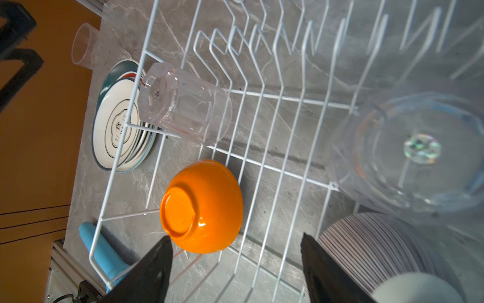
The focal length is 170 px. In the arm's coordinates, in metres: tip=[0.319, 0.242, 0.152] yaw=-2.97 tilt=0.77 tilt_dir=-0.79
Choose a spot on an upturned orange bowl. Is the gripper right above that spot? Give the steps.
Upturned orange bowl: at (202, 207)
Spot straight below the gripper: (287, 203)
Offset right in the picture ≈ -0.076 m
Offset up in the picture ≈ 0.002 m
Picture right, in the arm's axes = (cos(yaw), sin(yaw)) = (cos(-2.97), sin(-2.97)) = (-0.985, -0.171)
Picture up, in the arm's axes = (-sin(yaw), cos(yaw)) = (0.171, -0.985)
Move = offset right × picture right + offset up × picture up = -0.076 × (-0.985, -0.171) + 0.002 × (0.171, -0.985) = (0.075, 0.011) m
Goal = tip + move = (0.319, 0.242) + (0.075, 0.011) = (0.394, 0.253) m
Distance to move = √(0.075² + 0.011²) = 0.076 m
Lined up (within 0.02 m)? 0.076 ≥ 0.02, so no
